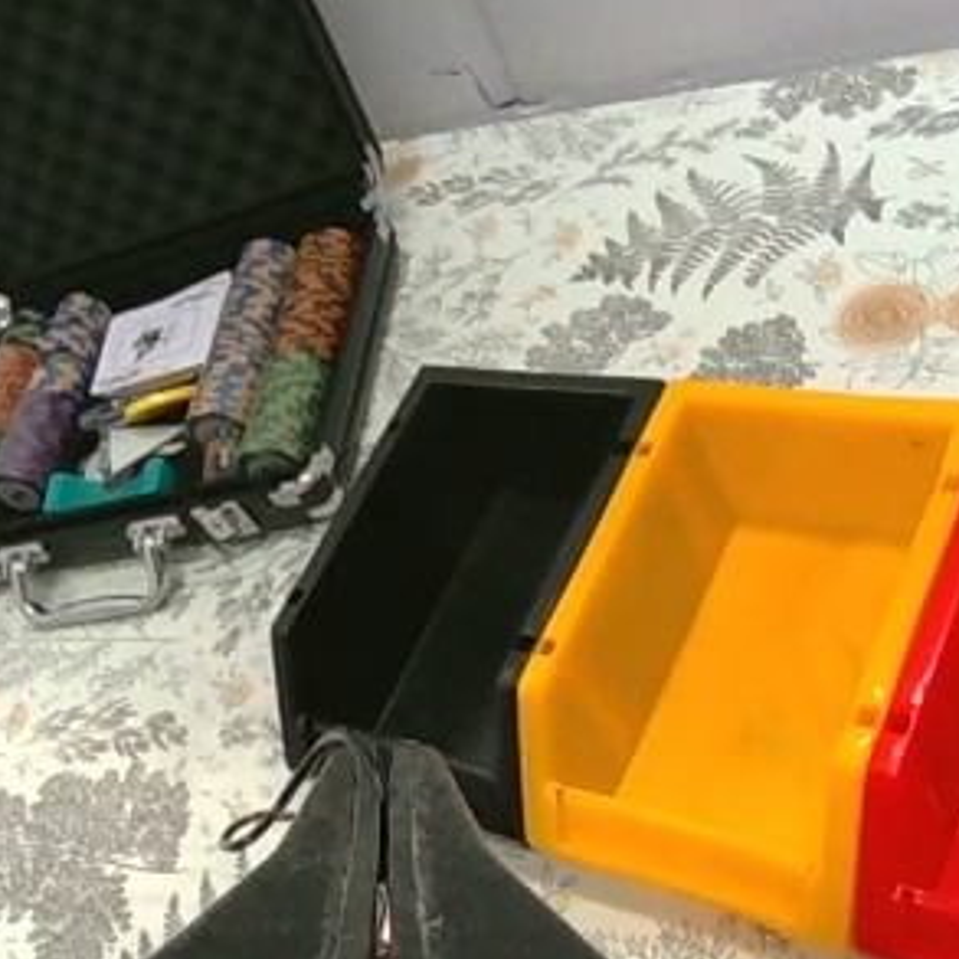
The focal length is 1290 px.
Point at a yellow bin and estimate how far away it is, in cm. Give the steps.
Pixel: (708, 682)
Endpoints: (665, 884), (797, 394)
Span in pixels = √((797 − 665)² + (884 − 394)²) = 507 px
Physical span ≈ 17.9 cm
Distance from the camera = focal length × physical span / span in pixels = 1290 × 17.9 / 507 = 45.5 cm
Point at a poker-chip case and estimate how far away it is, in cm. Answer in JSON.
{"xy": [106, 83], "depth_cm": 74.4}
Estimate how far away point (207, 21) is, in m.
0.701
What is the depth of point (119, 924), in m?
0.577
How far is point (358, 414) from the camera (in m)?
0.680
